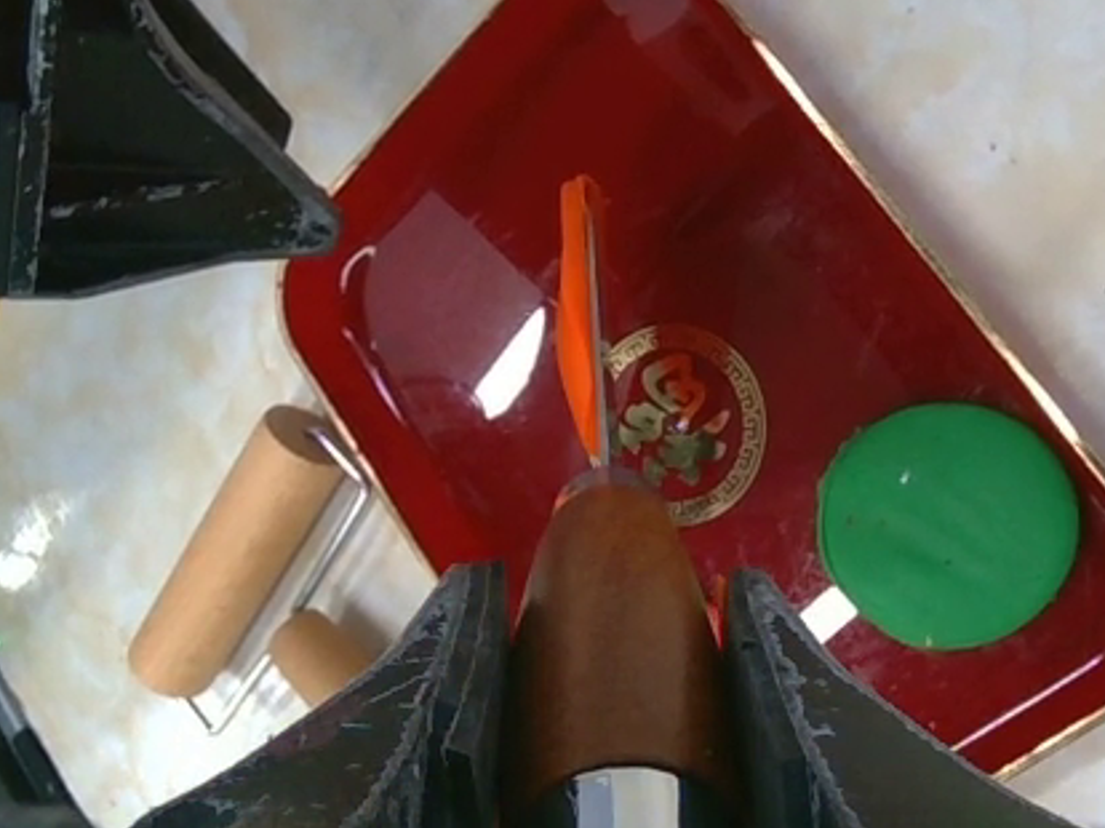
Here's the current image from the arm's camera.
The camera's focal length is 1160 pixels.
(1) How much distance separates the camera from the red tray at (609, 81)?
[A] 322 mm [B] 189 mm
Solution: [A] 322 mm
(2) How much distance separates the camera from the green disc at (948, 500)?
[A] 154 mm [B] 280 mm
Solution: [B] 280 mm
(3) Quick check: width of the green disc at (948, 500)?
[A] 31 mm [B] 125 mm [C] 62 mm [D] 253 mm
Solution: [C] 62 mm
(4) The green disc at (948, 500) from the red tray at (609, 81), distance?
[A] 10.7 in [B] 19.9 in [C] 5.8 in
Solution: [C] 5.8 in
